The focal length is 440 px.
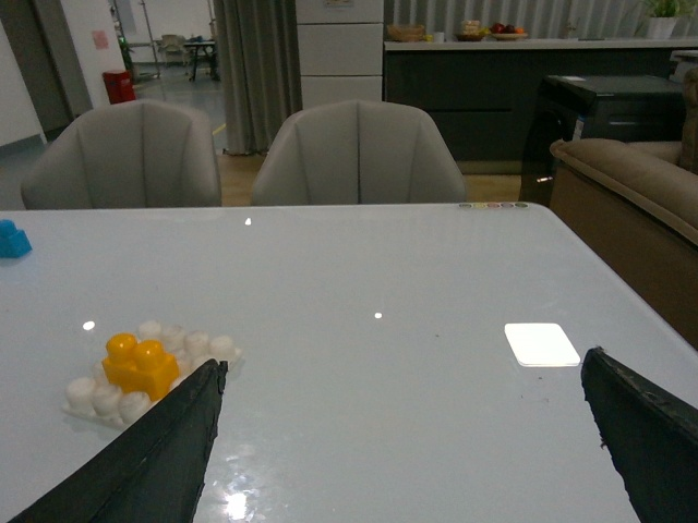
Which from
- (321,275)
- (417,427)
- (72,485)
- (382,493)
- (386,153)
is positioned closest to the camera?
(72,485)

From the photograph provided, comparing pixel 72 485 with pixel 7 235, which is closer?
pixel 72 485

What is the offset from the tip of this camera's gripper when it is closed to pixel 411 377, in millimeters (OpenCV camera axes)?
(59, 96, 364)

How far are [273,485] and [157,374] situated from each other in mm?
147

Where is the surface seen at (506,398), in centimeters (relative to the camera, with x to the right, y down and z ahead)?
(15.9, 13.3, 43.7)

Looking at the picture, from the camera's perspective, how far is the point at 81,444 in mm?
390

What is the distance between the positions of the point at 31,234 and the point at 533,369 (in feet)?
2.802

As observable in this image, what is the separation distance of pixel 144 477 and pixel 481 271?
0.637m

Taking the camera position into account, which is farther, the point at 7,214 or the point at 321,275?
the point at 7,214

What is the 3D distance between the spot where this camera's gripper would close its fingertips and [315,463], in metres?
0.313

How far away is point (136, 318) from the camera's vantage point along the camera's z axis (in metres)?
0.558

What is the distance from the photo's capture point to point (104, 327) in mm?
542

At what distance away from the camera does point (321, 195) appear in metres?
1.001

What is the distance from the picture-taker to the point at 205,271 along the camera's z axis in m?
0.664

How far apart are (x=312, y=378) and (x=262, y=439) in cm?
8.9

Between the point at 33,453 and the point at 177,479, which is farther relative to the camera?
the point at 33,453

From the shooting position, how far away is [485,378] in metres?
0.462

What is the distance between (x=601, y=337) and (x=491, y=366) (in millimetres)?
157

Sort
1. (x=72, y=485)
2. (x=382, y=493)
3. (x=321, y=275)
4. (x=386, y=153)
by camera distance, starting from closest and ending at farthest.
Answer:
(x=72, y=485)
(x=382, y=493)
(x=321, y=275)
(x=386, y=153)

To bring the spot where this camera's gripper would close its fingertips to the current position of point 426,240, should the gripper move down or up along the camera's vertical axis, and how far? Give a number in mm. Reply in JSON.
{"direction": "up", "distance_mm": 69}

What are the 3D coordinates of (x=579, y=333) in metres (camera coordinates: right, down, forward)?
(0.282, 0.083, 0.530)

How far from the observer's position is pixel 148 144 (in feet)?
3.233

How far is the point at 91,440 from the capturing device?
393 millimetres

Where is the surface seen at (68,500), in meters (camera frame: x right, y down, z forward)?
(-0.040, 0.034, 0.062)

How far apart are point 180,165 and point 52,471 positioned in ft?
2.386

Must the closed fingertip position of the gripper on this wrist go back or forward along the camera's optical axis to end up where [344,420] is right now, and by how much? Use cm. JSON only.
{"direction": "forward", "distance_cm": 31.5}

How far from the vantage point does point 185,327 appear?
54.1cm
